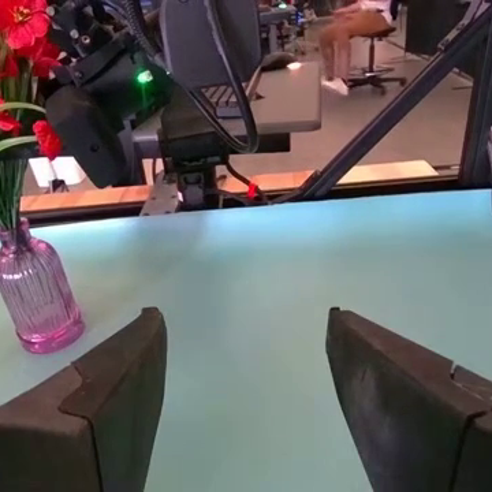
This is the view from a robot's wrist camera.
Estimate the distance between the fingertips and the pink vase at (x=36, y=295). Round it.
about 0.33 m
